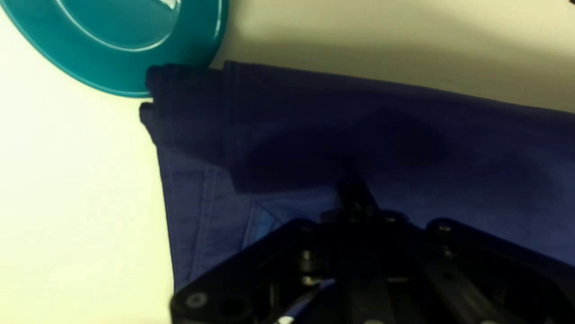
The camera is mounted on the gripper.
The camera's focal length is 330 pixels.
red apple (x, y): Not visible.
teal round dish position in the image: <117, 27>
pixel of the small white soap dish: Not visible.
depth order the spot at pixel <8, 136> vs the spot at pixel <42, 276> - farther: The spot at pixel <42, 276>.
